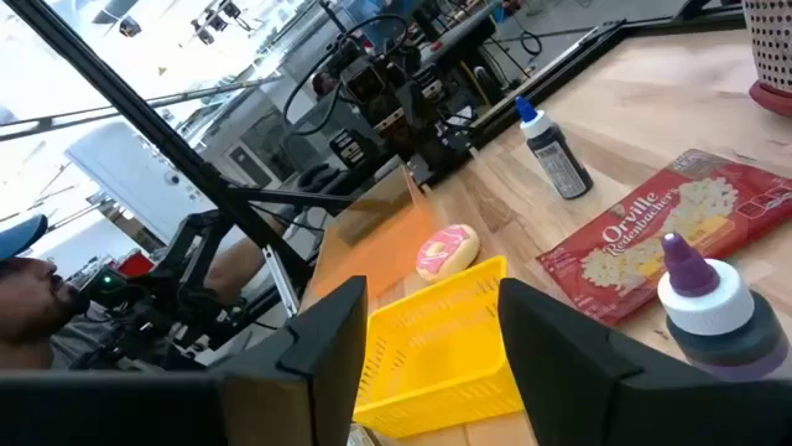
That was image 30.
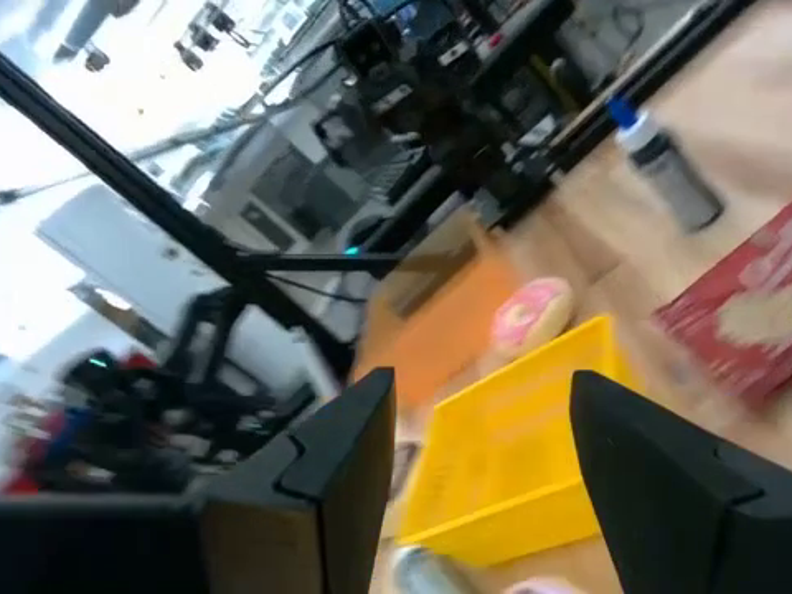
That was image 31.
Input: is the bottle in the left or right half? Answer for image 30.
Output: Right.
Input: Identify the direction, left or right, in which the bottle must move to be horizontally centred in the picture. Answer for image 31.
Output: Left.
